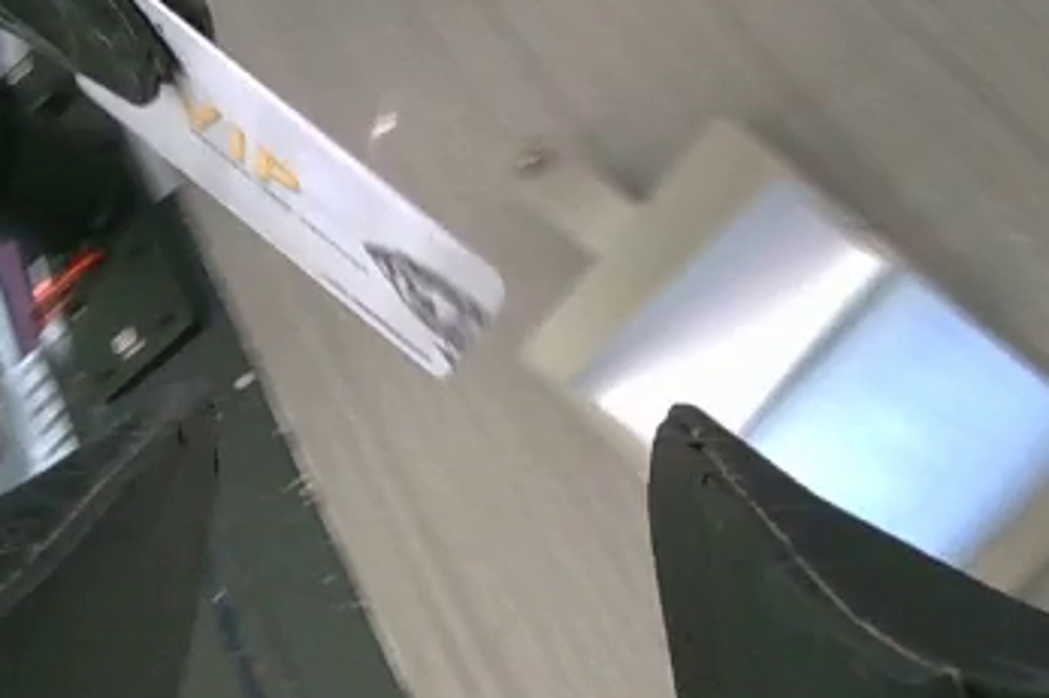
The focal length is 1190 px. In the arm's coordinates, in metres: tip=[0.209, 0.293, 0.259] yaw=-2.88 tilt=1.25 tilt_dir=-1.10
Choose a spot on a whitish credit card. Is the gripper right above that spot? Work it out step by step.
Whitish credit card: pixel (219, 125)
Where the gripper would land: (868, 561)
Gap right in the picture ≈ -0.038 m
Gap up in the picture ≈ 0.051 m
Picture right, in the arm's axes = (cos(yaw), sin(yaw)) = (cos(-2.88), sin(-2.88)) = (-0.966, -0.259)
Picture up, in the arm's axes = (-sin(yaw), cos(yaw)) = (0.259, -0.966)
Move = gap right · picture right + gap up · picture up = -0.038 · (-0.966, -0.259) + 0.051 · (0.259, -0.966) = (0.050, -0.039) m
Goal = tip + move = (0.209, 0.293) + (0.050, -0.039) = (0.259, 0.254) m
Length of the move = √(0.050² + (-0.039)²) = 0.063 m
Lined up (within 0.02 m)? 0.063 ≥ 0.02, so no
